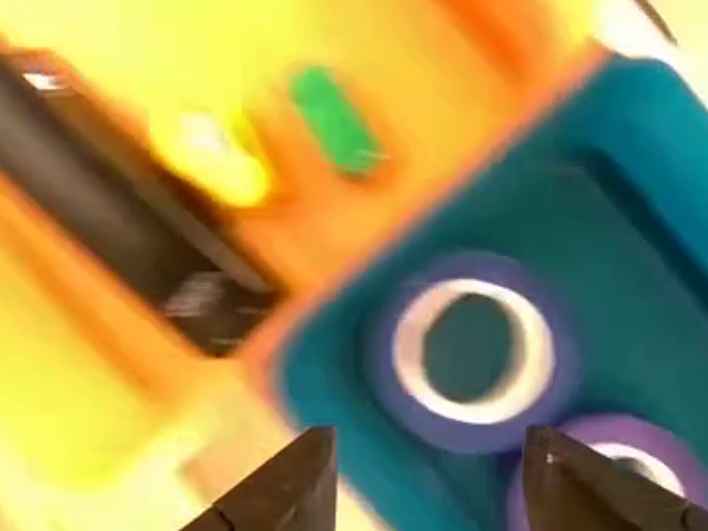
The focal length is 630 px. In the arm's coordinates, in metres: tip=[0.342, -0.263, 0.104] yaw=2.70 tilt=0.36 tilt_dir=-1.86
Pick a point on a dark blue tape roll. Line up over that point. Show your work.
Dark blue tape roll: at (472, 438)
Where the gripper would land: (424, 398)
Gap right in the picture ≈ 0.015 m
Gap up in the picture ≈ -0.014 m
Picture right, in the arm's axes = (cos(yaw), sin(yaw)) = (cos(2.70), sin(2.70)) = (-0.904, 0.427)
Picture up, in the arm's axes = (-sin(yaw), cos(yaw)) = (-0.427, -0.904)
Move = gap right × picture right + gap up × picture up = 0.015 × (-0.904, 0.427) + (-0.014) × (-0.427, -0.904) = (-0.008, 0.019) m
New position = tip + move = (0.342, -0.263) + (-0.008, 0.019) = (0.334, -0.244) m
Length of the move = √((-0.008)² + 0.019²) = 0.021 m
Lined up already (within 0.02 m)? 0.021 ≥ 0.02, so no
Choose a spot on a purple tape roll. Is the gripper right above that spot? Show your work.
Purple tape roll: at (619, 435)
Where the gripper would land: (424, 398)
Gap right in the picture ≈ 0.062 m
Gap up in the picture ≈ -0.012 m
Picture right, in the arm's axes = (cos(yaw), sin(yaw)) = (cos(2.70), sin(2.70)) = (-0.904, 0.427)
Picture up, in the arm's axes = (-sin(yaw), cos(yaw)) = (-0.427, -0.904)
Move = gap right × picture right + gap up × picture up = 0.062 × (-0.904, 0.427) + (-0.012) × (-0.427, -0.904) = (-0.051, 0.037) m
New position = tip + move = (0.342, -0.263) + (-0.051, 0.037) = (0.291, -0.226) m
Length of the move = √((-0.051)² + 0.037²) = 0.063 m
Lined up (within 0.02 m)? 0.063 ≥ 0.02, so no
